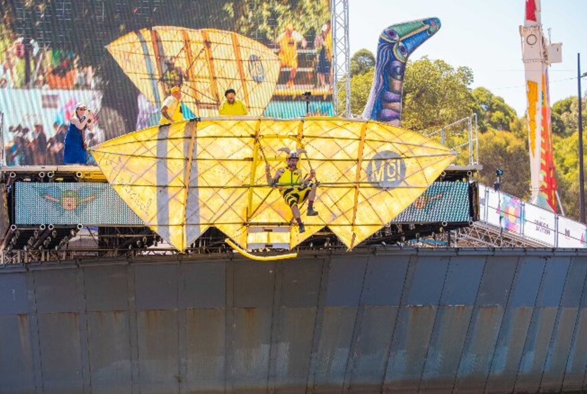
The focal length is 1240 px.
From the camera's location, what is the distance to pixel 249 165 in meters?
25.7

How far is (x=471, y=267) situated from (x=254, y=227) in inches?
293

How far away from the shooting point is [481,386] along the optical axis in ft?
105

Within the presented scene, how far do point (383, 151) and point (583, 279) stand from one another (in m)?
9.75

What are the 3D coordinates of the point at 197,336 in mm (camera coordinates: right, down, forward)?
(-2246, 3279, 28984)

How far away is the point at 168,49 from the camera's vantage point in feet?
148

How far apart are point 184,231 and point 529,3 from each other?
1319 inches

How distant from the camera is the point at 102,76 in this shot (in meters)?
45.0

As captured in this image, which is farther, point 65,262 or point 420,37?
point 420,37

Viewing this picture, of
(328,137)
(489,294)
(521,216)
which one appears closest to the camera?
(328,137)

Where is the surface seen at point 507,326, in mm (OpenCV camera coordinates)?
(5559, 3356, 32125)

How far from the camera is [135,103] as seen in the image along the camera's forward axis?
148ft

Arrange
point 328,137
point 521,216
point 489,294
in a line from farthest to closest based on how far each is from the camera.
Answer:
point 521,216 > point 489,294 > point 328,137

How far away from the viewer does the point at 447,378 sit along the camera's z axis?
3153 centimetres

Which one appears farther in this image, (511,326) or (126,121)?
(126,121)

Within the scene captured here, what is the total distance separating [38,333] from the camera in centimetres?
2855

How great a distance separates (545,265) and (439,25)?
16.7 m

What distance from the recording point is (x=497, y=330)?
32.1 metres

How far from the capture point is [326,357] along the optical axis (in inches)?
1187

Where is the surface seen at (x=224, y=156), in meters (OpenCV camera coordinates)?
(-1.43, -0.84, 25.58)

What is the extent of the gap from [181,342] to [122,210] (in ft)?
12.1

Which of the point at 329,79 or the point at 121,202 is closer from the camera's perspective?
the point at 121,202

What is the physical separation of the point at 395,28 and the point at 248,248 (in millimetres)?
20800
